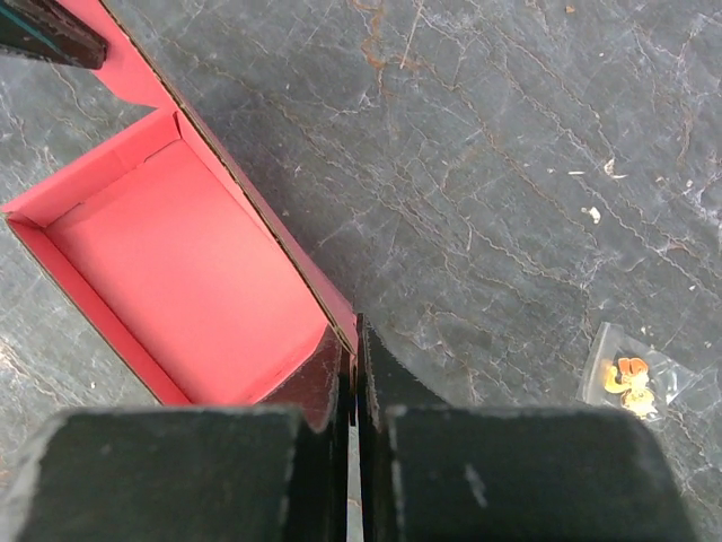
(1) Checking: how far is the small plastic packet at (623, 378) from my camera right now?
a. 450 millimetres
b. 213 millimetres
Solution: b
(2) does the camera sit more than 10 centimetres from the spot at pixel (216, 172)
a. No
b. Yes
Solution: b
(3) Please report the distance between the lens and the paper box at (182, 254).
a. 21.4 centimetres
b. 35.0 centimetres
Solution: a
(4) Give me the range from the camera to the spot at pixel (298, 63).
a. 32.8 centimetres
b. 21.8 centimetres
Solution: b
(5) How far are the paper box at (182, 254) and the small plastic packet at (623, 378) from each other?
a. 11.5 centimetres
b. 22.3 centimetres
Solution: b
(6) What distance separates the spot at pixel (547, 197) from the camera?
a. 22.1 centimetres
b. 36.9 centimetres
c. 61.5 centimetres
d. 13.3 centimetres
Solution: a
